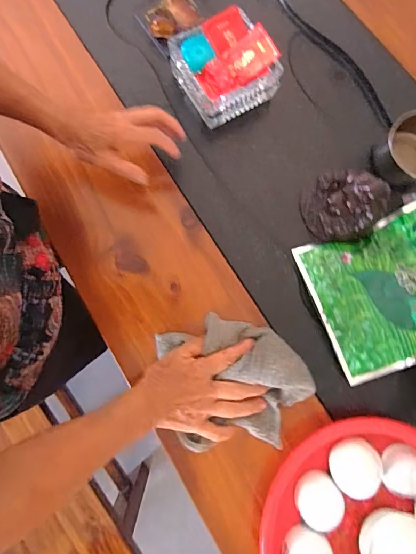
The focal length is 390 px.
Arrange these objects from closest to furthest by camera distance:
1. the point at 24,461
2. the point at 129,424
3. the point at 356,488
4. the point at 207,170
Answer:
1. the point at 24,461
2. the point at 129,424
3. the point at 356,488
4. the point at 207,170

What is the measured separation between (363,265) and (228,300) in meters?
0.18

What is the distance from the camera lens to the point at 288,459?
1.685 ft

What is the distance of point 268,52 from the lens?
474mm

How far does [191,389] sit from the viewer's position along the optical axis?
489mm

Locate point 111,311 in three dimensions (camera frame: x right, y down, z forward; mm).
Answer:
(-129, 41, 526)

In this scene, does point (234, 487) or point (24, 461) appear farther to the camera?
point (234, 487)

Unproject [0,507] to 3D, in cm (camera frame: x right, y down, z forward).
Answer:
(-16.5, 17.6, 34.0)

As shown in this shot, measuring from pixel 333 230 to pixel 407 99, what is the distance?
0.866 ft

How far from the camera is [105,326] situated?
526 mm

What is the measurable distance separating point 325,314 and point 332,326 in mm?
17

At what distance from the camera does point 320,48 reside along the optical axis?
1.946 feet

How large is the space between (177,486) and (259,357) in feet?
3.26

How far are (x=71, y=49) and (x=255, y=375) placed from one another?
54.6 cm

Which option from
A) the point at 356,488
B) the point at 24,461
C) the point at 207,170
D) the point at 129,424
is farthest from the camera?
the point at 207,170

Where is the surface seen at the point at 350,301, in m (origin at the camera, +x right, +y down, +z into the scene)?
(0.177, 0.024, 0.521)

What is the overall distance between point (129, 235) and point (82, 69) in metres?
0.28

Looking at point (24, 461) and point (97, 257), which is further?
point (97, 257)

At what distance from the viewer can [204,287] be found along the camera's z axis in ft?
1.74

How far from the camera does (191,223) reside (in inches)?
21.32

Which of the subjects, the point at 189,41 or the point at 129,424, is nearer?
the point at 129,424

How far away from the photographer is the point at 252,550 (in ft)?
1.64

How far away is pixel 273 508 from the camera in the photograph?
1.658ft
